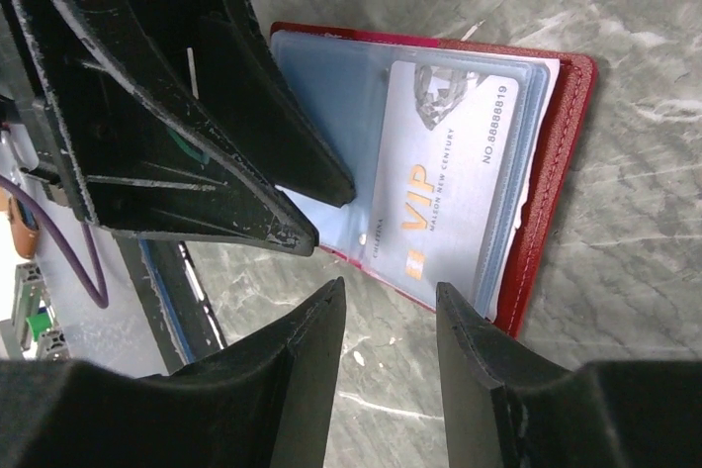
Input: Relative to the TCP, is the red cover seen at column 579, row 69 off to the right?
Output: Yes.
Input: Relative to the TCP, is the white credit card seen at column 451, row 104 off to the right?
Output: Yes.
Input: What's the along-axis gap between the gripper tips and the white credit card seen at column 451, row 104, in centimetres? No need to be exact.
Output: About 5 cm.
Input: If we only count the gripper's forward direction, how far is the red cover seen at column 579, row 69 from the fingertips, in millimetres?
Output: About 40 mm.
